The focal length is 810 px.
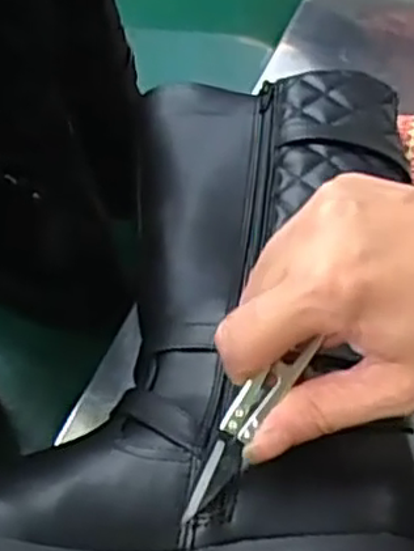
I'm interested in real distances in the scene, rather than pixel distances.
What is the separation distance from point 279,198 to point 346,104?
3.24 inches

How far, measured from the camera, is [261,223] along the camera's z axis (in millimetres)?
420

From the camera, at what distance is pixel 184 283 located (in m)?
0.38

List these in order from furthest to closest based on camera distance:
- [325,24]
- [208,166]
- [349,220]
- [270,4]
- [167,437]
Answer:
[270,4]
[325,24]
[208,166]
[167,437]
[349,220]

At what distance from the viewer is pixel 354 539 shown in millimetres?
284

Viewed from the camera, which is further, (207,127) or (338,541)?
(207,127)

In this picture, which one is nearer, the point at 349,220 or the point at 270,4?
the point at 349,220

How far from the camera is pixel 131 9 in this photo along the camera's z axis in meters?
1.41

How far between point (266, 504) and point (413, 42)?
928 mm

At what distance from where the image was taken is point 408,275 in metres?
0.26

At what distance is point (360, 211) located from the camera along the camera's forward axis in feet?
0.88

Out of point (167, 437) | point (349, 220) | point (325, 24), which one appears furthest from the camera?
point (325, 24)

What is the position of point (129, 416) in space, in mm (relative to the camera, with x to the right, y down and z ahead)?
(-32, 58, 326)

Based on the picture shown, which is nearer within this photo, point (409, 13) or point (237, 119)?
point (237, 119)

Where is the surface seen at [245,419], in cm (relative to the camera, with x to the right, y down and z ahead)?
(1.4, 5.2, 28.8)

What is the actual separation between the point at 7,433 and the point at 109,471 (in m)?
0.17

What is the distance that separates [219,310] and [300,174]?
10.6cm

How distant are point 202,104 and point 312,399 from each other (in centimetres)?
25.8

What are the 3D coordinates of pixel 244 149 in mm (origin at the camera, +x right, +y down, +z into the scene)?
(21, -68, 451)

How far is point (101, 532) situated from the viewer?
0.28m

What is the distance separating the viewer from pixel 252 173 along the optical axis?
1.443ft

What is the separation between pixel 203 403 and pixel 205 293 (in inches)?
2.63

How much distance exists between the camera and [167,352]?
35.7 centimetres
